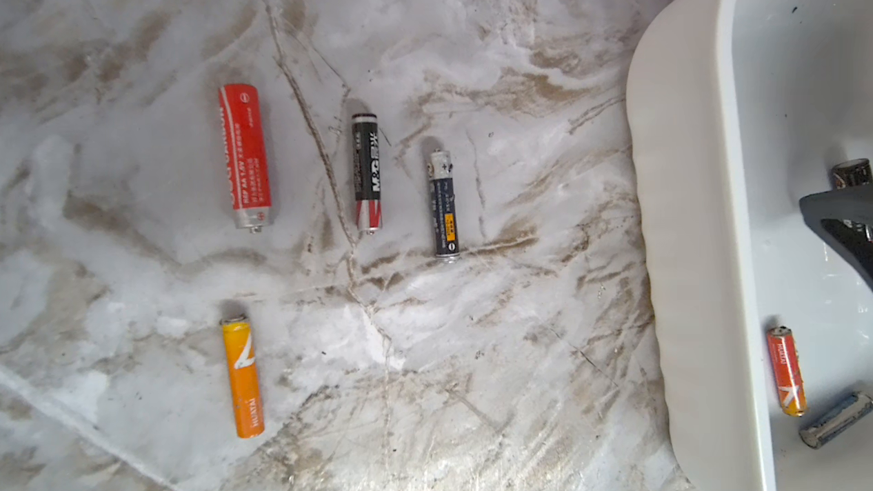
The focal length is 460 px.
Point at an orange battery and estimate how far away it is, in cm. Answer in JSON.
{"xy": [243, 379], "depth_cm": 17.6}
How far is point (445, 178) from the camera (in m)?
0.187
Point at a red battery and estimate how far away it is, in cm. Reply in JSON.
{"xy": [243, 129], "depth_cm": 16.6}
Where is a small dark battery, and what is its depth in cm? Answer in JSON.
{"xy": [441, 163], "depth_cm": 18.6}
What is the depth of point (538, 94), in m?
0.203
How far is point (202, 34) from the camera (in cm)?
17.1
